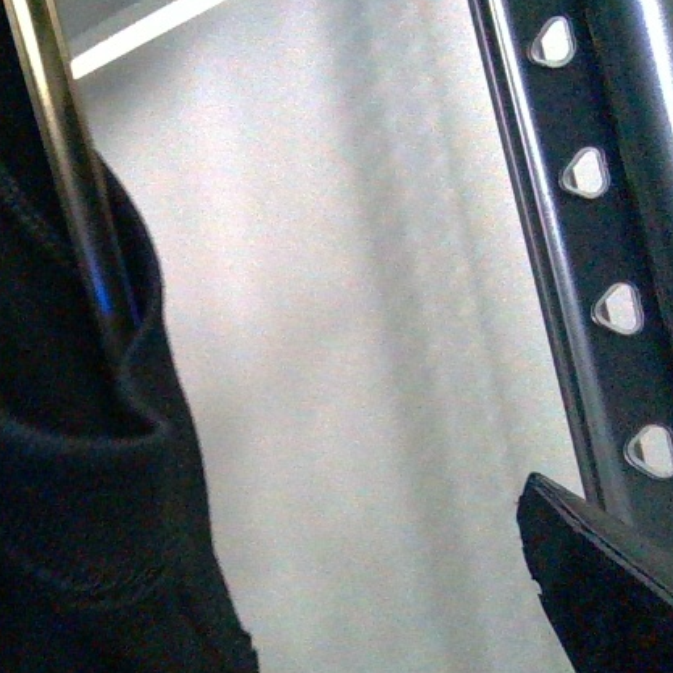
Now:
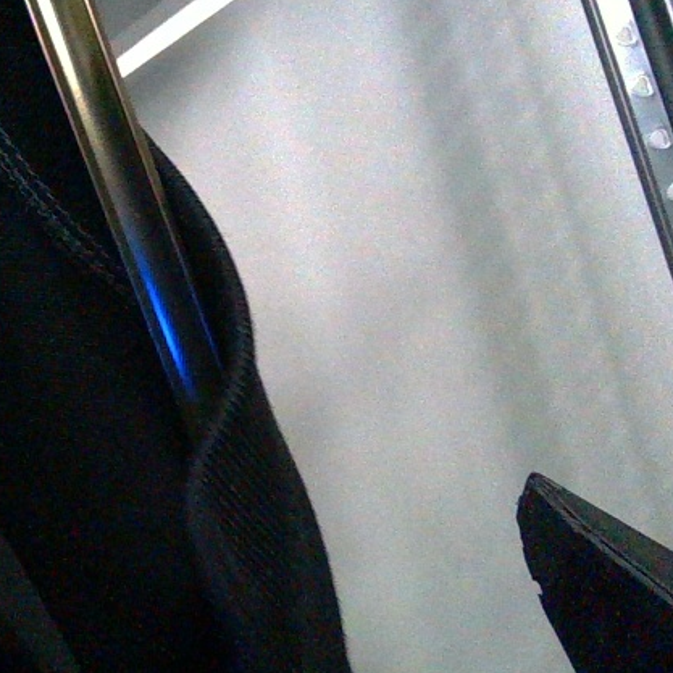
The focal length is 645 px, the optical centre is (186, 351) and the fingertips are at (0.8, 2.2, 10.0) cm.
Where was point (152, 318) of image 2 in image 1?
[88, 281]
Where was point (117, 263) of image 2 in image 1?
[65, 243]
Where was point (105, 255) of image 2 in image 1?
[56, 237]
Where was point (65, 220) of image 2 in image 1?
[25, 208]
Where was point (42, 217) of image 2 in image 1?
[7, 203]
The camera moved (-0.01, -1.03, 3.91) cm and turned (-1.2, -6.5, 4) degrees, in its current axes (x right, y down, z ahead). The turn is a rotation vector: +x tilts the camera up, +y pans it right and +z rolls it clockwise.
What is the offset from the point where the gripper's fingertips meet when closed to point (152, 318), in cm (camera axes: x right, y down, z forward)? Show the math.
Match in image 1: (88, 281)
Lens distortion: small
With the camera's turn undone = (88, 281) rotated by (1.2, 6.5, -4) degrees = (157, 273)
Shift in y = 273 - 318 = -45 px
Pixels from centre = 273 - 351 = -78 px
Depth = (focal length * move down - pixels from centre * move ahead) / shift = (645 * (-1.03) - (-78) * 3.91) / (-45) = (-664.35 - (-304.98)) / (-45) = -359.37 / (-45) = 8.0 cm
Right of the camera = (x - centre x) * depth / focal length = (152 - 186) * 8.0 / 645 = -0.4 cm
Down from the camera = (y - centre y) * depth / focal length = (318 - 351) * 8.0 / 645 = -0.4 cm
From the fingertips = (right, down, depth) - fingertips = (-0.4, -0.4, 8.0) - (0.8, 2.2, 10.0) = (-1.2, -2.6, -2.0) cm
Between the fingers? no
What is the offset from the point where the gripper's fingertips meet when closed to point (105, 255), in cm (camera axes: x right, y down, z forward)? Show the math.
Match in image 1: (56, 237)
Lens distortion: small
With the camera's turn undone = (56, 237) rotated by (1.2, 6.5, -4) degrees = (122, 232)
Shift in y = 232 - 255 = -23 px
Pixels from centre = 232 - 351 = -119 px
Depth = (focal length * move down - pixels from centre * move ahead) / shift = (645 * (-1.03) - (-119) * 3.91) / (-23) = (-664.35 - (-465.29)) / (-23) = -199.06 / (-23) = 8.7 cm
Right of the camera = (x - centre x) * depth / focal length = (105 - 186) * 8.7 / 645 = -1.1 cm
Down from the camera = (y - centre y) * depth / focal length = (255 - 351) * 8.7 / 645 = -1.3 cm
From the fingertips = (right, down, depth) - fingertips = (-1.1, -1.3, 8.7) - (0.8, 2.2, 10.0) = (-1.9, -3.5, -1.3) cm
Between the fingers? no
